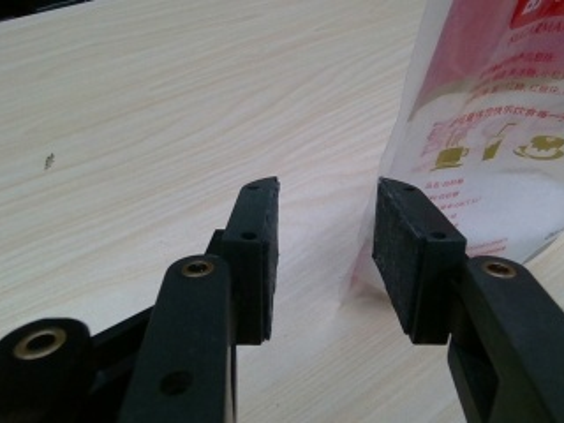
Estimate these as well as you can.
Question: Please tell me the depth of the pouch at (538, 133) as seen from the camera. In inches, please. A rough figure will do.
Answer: 5 inches.

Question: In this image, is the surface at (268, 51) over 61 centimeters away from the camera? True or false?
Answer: False.

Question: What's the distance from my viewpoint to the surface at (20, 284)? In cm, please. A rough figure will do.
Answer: 23 centimeters.

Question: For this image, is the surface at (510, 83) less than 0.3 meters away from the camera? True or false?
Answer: True.

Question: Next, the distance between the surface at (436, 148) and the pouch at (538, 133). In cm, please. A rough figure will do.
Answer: 4 centimeters.

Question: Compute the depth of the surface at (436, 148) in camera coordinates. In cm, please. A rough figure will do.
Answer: 12 centimeters.

